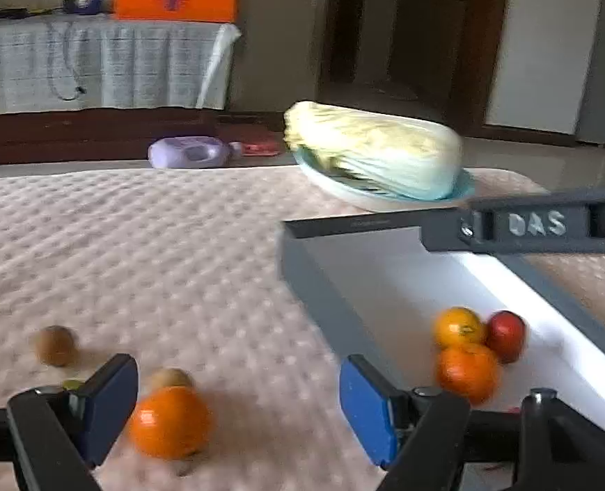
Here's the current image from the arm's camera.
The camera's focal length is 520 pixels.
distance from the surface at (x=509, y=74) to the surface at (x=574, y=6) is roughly 65 cm
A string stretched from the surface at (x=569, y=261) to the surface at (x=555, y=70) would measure 269 cm.
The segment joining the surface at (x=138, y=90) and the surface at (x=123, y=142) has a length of 19 cm.
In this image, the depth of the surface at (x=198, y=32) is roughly 159 cm.
